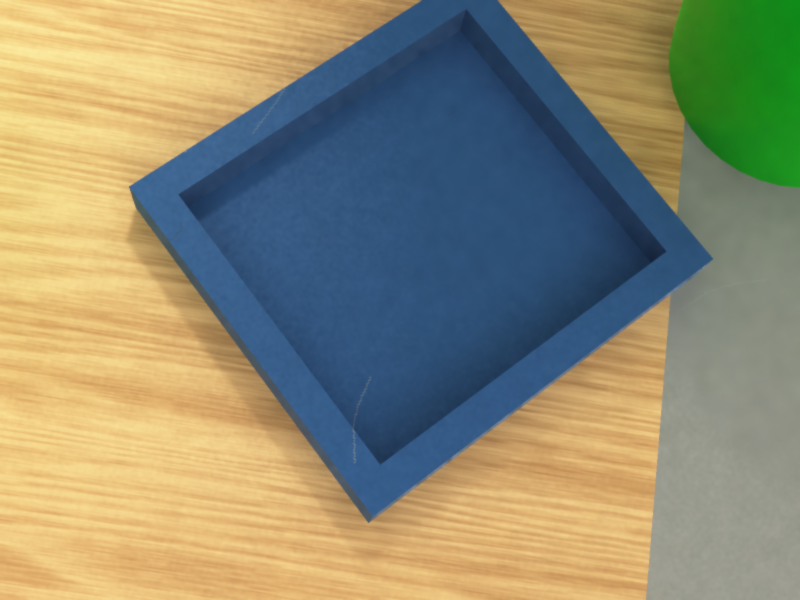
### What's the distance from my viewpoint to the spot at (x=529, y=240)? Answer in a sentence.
It's 29.1 centimeters away.

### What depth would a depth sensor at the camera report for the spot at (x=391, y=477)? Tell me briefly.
26.1 centimeters from the camera.

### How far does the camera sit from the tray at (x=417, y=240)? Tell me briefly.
Maybe 28.8 centimeters.

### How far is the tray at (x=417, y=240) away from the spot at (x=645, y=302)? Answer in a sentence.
I get 5.5 centimeters.

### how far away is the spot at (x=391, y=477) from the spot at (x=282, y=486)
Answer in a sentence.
The distance is about 2.7 centimeters.

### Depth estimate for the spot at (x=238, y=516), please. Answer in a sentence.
The camera is 27.0 centimeters from the spot at (x=238, y=516).

